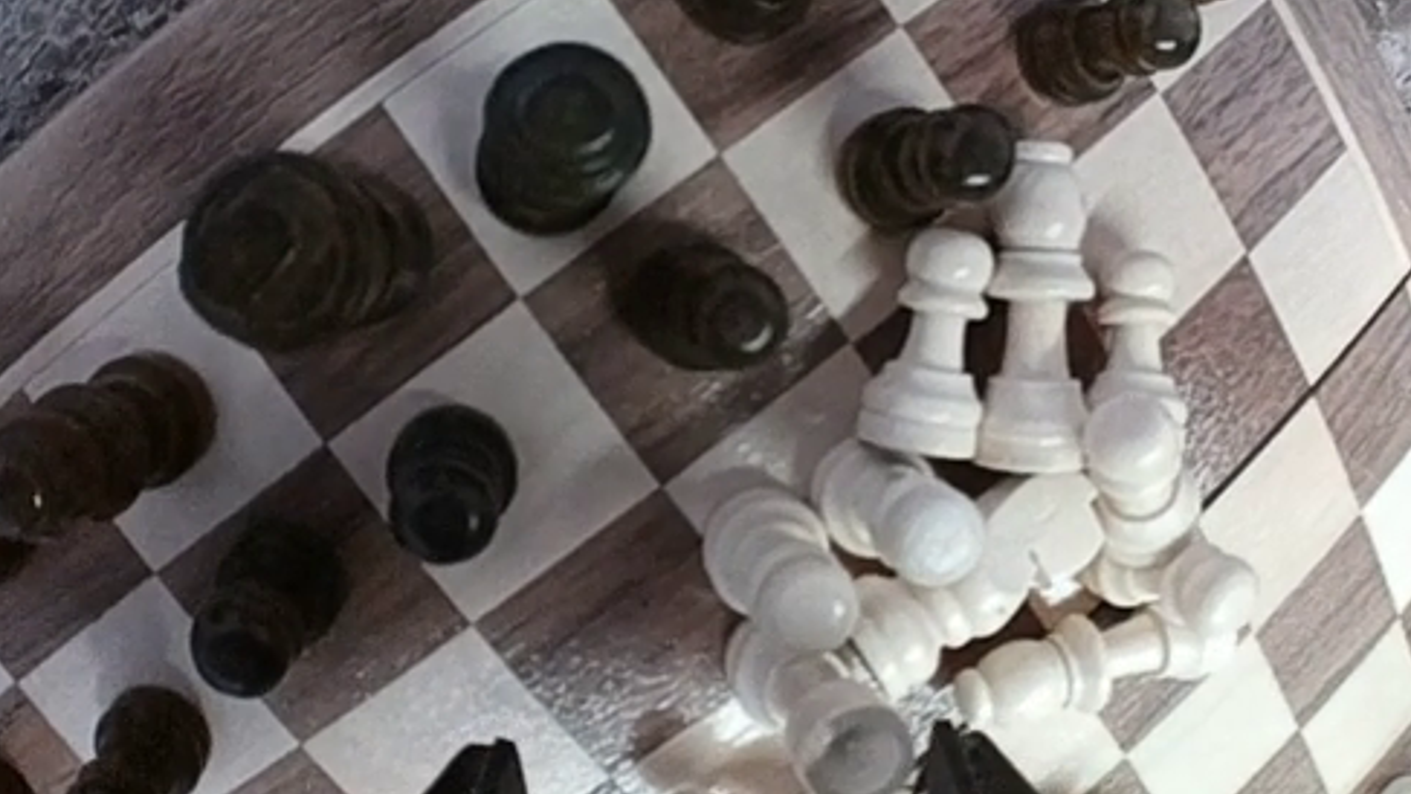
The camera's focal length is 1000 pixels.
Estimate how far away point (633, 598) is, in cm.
12.3
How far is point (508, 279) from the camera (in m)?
0.12
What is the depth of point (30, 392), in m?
0.11
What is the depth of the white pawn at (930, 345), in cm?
11.9
